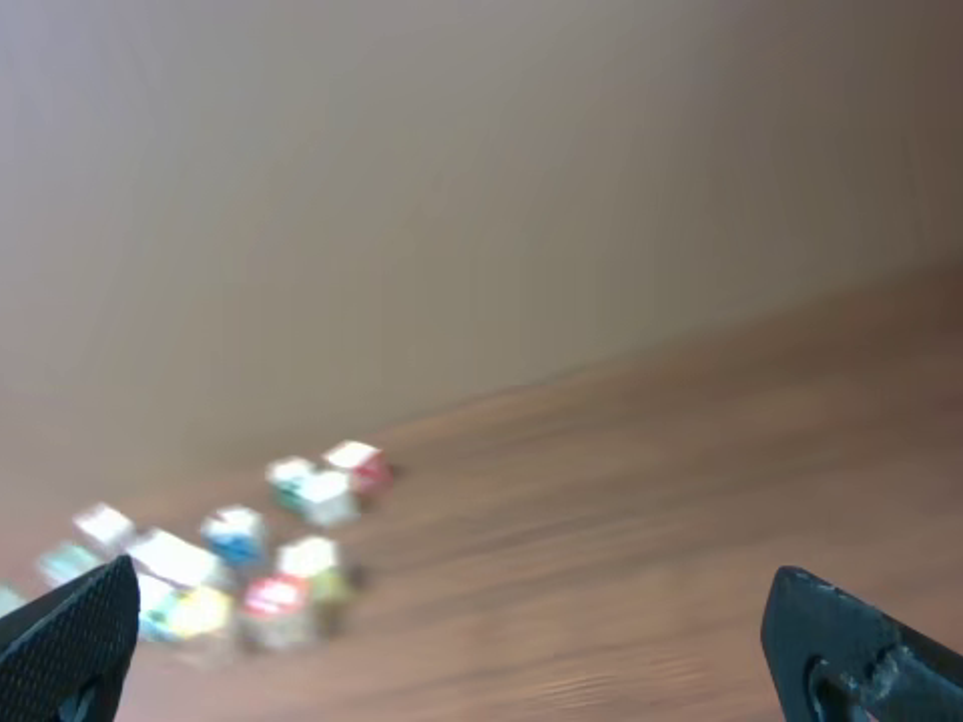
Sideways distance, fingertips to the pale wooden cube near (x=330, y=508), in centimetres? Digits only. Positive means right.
-9.9
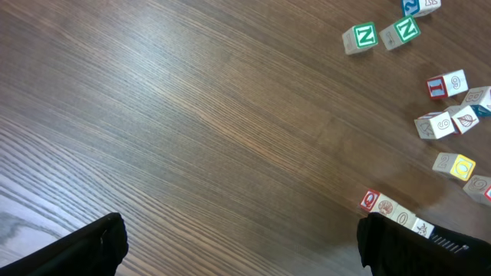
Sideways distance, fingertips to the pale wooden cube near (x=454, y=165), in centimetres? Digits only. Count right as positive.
+28.6
